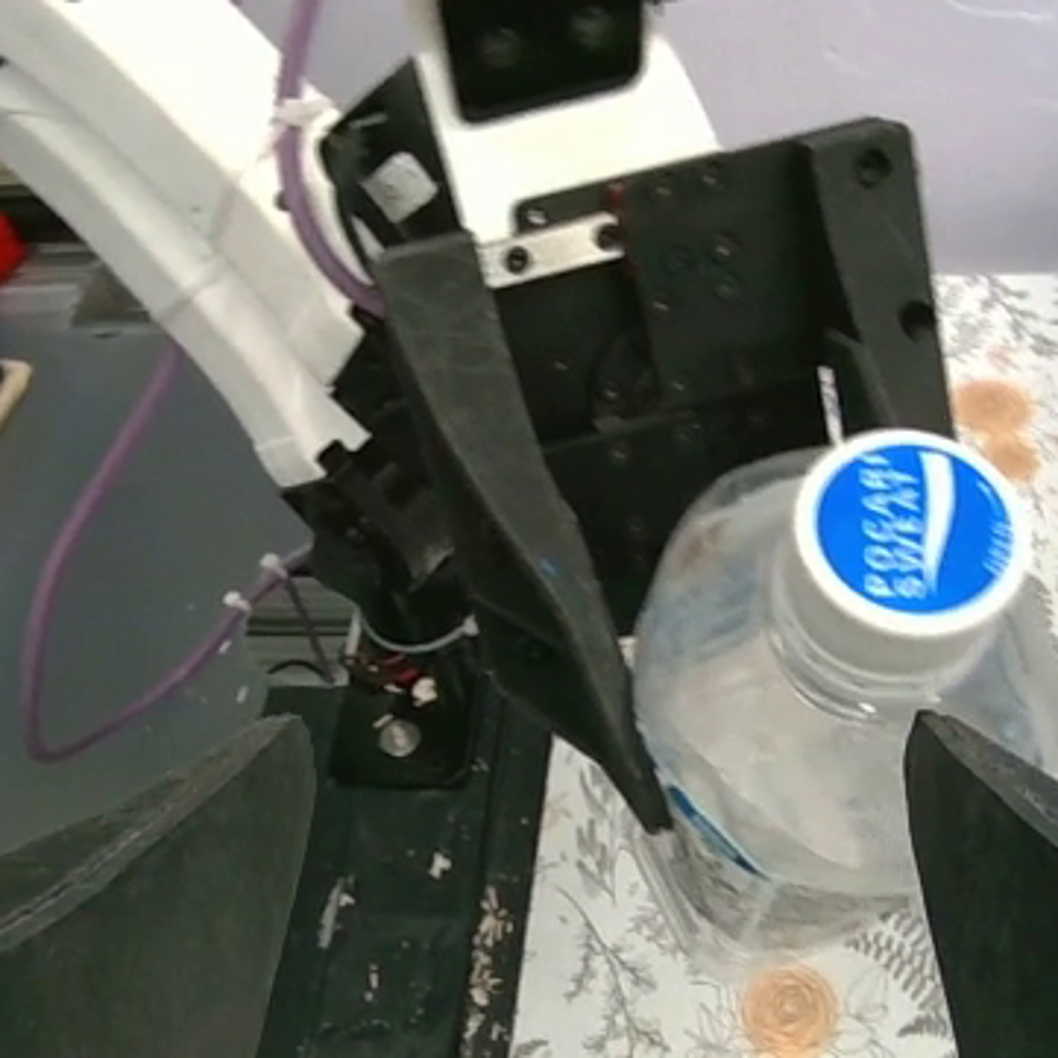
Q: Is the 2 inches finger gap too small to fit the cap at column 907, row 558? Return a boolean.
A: false
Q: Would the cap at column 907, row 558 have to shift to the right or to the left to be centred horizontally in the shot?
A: left
